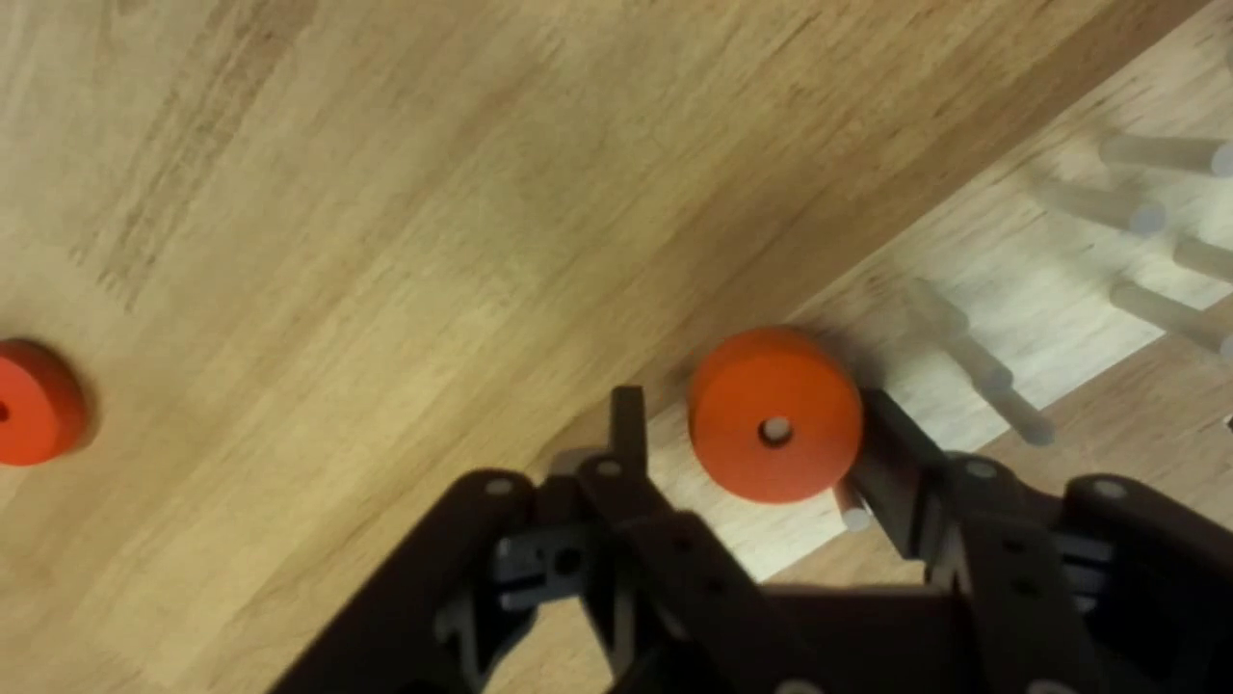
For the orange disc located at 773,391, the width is 0.036 m.
